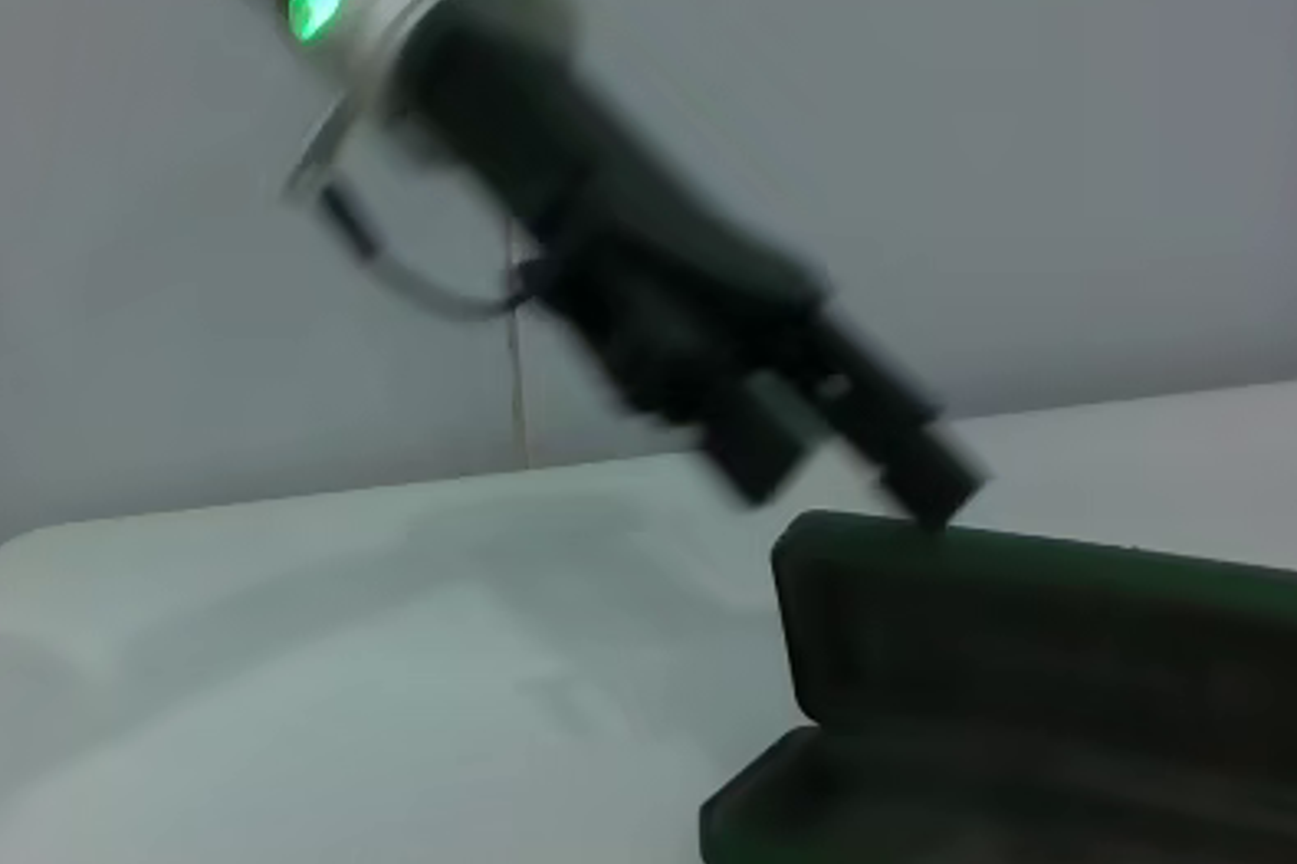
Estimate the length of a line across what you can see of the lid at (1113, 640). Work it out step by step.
True span ≈ 5.6 cm
Edge pixels: (1097, 754), (1126, 549)
Span in pixels = √((1126 − 1097)² + (754 − 549)²) = 207 px
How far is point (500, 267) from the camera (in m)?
0.76
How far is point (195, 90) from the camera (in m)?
0.72
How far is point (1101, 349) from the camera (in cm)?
82.6
